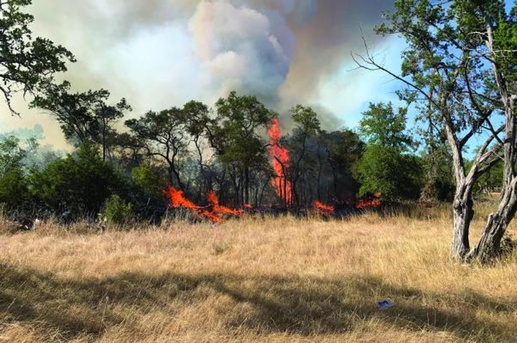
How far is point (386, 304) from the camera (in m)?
5.297
